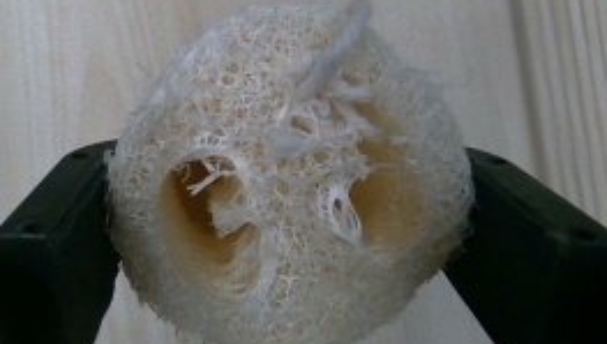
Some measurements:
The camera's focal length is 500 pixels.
Does the camera see the spot at pixel (x=282, y=158) at a greater distance than the spot at pixel (x=548, y=31)? No.
i need the depth for the spot at pixel (x=331, y=86)
In cm, please. Round it. Just the number. 7
Depth to the spot at pixel (x=241, y=220), please. In cm, please. Round it. Just the number. 7
Q: distance between the spot at pixel (x=331, y=86) and the spot at pixel (x=432, y=183), in cm? Round it. Just the number. 2
Please report the distance between the lens and the spot at pixel (x=354, y=174). In cm, please. Round it. Just the number. 7
What distance is the spot at pixel (x=432, y=183) from the camera at, in cm? Round it. Just the number. 7
Estimate the distance from the camera to the spot at pixel (x=460, y=190). In cm, please. Round it. Just the number. 8
